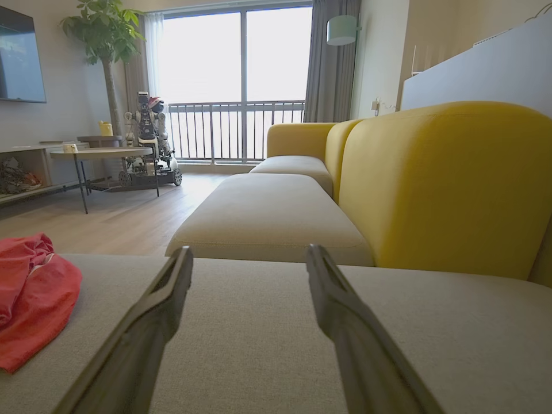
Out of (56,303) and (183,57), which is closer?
(56,303)

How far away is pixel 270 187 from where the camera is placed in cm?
135.4

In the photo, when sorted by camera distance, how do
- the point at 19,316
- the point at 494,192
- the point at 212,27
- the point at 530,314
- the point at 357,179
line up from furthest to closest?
the point at 212,27 > the point at 357,179 > the point at 494,192 > the point at 530,314 > the point at 19,316

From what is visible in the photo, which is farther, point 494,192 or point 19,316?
point 494,192

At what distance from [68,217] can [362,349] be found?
242.0 centimetres

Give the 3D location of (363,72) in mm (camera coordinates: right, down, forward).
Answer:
(842, -1310, 2981)

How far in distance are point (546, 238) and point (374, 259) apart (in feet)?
1.13

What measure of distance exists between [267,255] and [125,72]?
3.89 metres

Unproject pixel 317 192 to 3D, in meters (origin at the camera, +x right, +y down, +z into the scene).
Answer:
(0.173, -0.058, 1.252)

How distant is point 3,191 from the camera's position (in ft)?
6.34

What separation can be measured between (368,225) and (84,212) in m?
2.15

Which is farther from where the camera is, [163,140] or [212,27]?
[212,27]

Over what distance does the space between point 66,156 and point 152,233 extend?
1013 millimetres

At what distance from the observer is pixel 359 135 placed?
4.274 feet

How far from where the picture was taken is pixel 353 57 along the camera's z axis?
3.46m

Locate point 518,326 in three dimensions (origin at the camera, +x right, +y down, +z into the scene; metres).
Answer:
(0.314, 0.154, 0.377)

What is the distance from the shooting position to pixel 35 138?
94.62 inches

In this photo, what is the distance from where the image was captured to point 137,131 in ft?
9.49

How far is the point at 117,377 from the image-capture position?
0.182 ft

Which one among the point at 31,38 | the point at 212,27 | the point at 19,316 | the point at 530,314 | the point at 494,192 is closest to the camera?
the point at 19,316

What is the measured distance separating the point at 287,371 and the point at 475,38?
187.4 cm

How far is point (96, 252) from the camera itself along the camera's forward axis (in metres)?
1.42

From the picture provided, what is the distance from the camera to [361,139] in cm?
121.8
